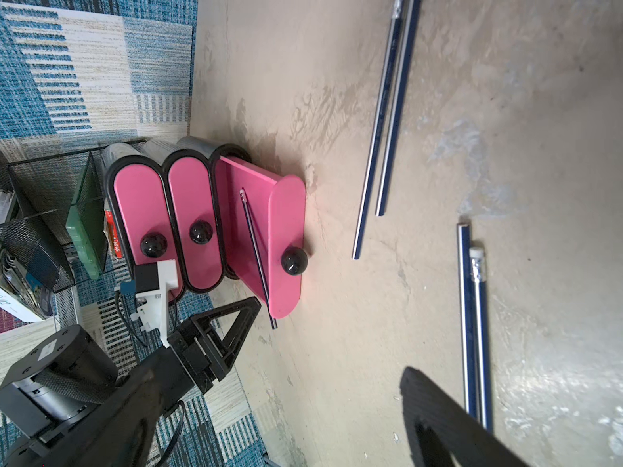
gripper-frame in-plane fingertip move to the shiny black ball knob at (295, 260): 1.7 cm to the right, 7.0 cm down.
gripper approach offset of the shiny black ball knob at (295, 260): 19.6 cm.
